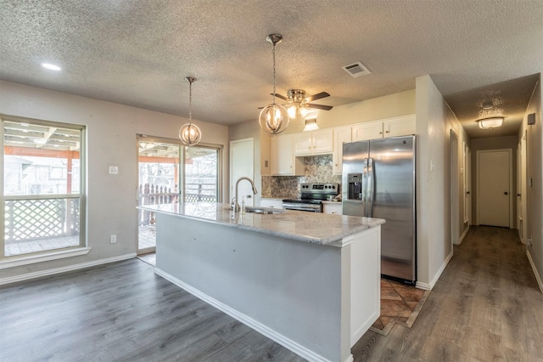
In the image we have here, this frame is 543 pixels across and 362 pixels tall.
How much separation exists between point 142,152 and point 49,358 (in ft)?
10.6

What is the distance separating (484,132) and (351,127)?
14.9ft

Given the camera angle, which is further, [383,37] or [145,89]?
[145,89]

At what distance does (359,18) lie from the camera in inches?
76.7

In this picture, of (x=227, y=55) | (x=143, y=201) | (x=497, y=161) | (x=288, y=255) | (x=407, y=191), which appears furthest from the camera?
(x=497, y=161)

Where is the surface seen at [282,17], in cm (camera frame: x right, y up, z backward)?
(8, 120, -194)

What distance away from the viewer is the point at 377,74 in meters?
2.95

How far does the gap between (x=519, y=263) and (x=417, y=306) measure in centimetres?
249

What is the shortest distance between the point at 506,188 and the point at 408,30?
6.74m

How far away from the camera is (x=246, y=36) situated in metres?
2.19

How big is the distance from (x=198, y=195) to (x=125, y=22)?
368cm

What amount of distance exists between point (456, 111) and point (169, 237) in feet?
16.0

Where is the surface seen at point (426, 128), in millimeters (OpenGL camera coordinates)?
(1762, 594, -3002)

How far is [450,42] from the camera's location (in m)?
2.27

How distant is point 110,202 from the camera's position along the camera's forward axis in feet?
13.2

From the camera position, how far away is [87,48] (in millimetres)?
2408

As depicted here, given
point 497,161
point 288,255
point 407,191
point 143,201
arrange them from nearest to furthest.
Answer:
1. point 288,255
2. point 407,191
3. point 143,201
4. point 497,161

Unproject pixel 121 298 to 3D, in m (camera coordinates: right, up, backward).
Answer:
(-1.56, -1.23, -2.75)

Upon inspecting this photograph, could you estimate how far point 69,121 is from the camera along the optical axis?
144 inches

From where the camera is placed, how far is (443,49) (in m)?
2.40

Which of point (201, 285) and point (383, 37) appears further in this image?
point (201, 285)

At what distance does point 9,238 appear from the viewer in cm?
332

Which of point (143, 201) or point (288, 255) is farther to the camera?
point (143, 201)
